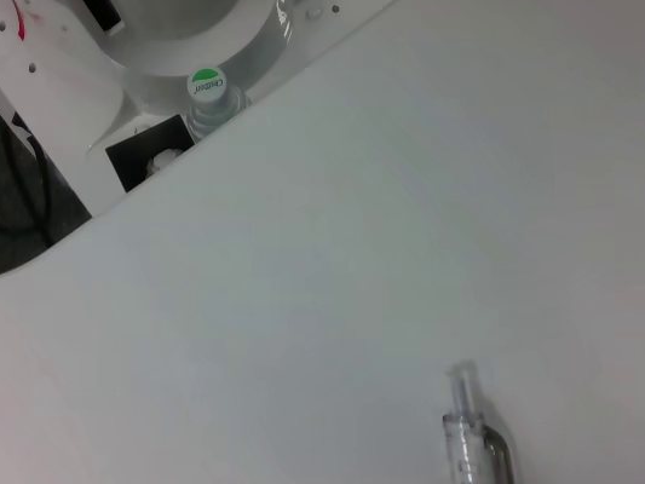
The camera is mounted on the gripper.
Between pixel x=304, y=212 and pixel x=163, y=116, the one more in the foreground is pixel x=304, y=212.
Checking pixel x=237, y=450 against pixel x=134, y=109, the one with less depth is pixel x=237, y=450.
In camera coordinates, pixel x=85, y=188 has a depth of 0.706 meters.
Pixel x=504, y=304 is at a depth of 0.206 meters.
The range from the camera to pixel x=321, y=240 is 0.209 meters.
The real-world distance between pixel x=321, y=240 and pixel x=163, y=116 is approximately 0.522 meters.
